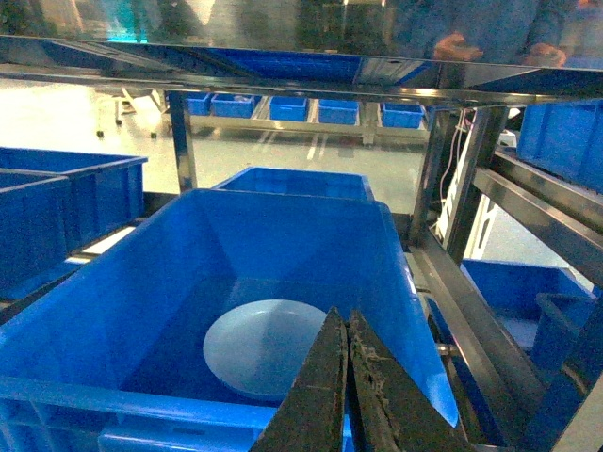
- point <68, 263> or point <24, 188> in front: point <24, 188>
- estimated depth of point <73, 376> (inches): 13.6
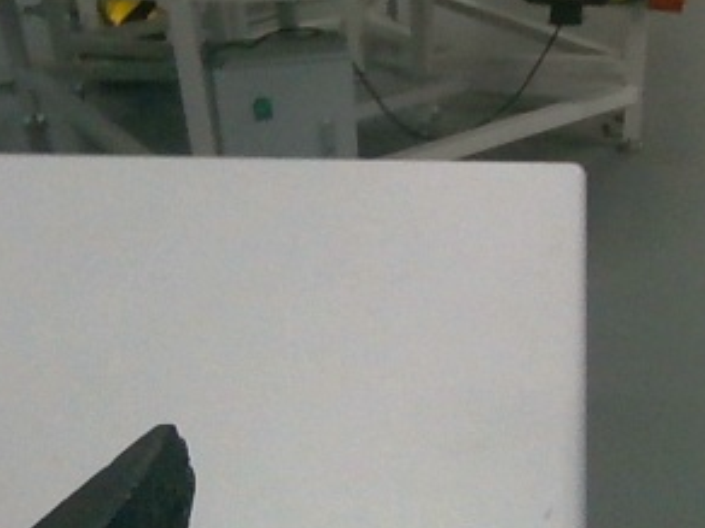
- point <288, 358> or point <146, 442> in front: point <146, 442>
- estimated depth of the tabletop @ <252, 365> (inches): 22.4
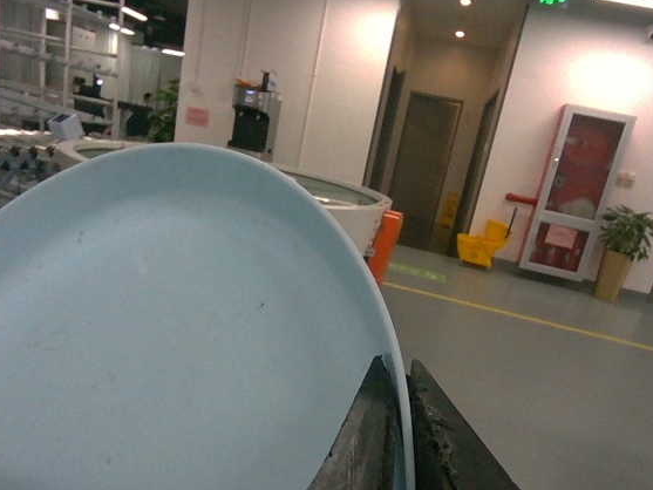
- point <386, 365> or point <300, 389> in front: point <386, 365>
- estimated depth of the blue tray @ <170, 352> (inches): 5.2
